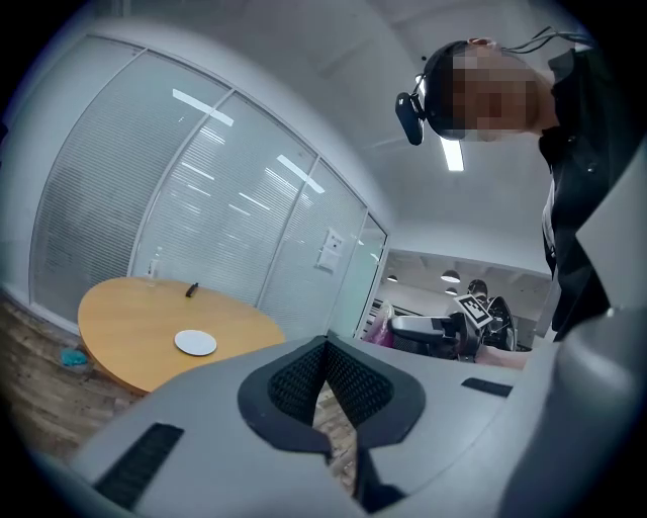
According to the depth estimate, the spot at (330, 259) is 1.94 m from the camera.
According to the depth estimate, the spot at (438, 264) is 4.97 m from the camera.
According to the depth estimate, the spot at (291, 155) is 1.37 m from the camera.
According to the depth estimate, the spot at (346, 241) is 2.11 m from the camera.
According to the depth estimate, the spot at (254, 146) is 1.11 m from the camera.
